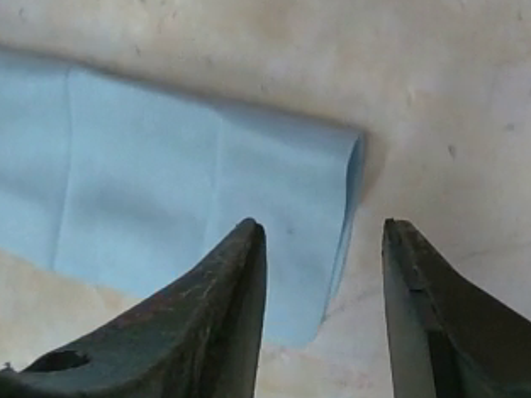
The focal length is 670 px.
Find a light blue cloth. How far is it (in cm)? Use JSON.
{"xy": [109, 178], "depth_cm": 20.9}
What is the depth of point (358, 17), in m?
0.189
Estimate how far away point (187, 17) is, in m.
0.200
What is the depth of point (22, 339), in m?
0.221
